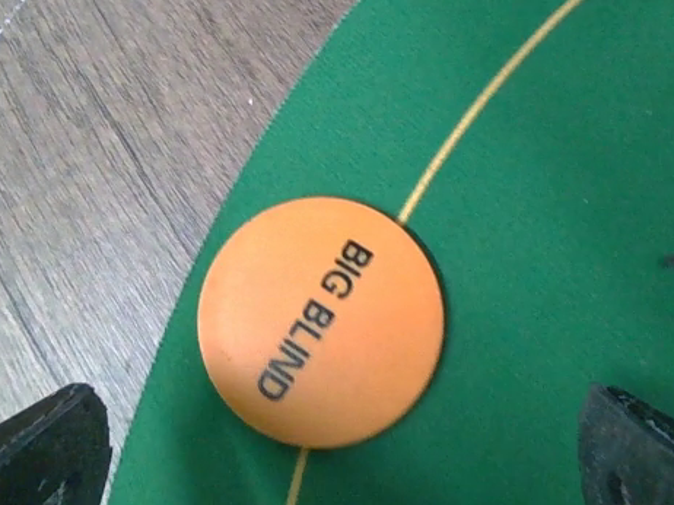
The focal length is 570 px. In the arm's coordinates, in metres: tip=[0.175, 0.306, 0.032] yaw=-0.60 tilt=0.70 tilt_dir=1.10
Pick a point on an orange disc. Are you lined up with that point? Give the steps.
Orange disc: at (323, 307)
Spot straight below the gripper: (350, 415)
Error right in the picture ≈ -0.005 m
Error up in the picture ≈ 0.020 m
Picture right, in the arm's axes = (cos(yaw), sin(yaw)) = (cos(-0.60), sin(-0.60)) = (0.825, -0.565)
Picture up, in the arm's axes = (-sin(yaw), cos(yaw)) = (0.565, 0.825)
Move = error right × picture right + error up × picture up = -0.005 × (0.825, -0.565) + 0.020 × (0.565, 0.825) = (0.007, 0.019) m
New position = tip + move = (0.175, 0.306) + (0.007, 0.019) = (0.182, 0.325) m
Length of the move = √(0.007² + 0.019²) = 0.02025 m
Lined up (within 0.02 m)? 0.02025 ≥ 0.02, so no
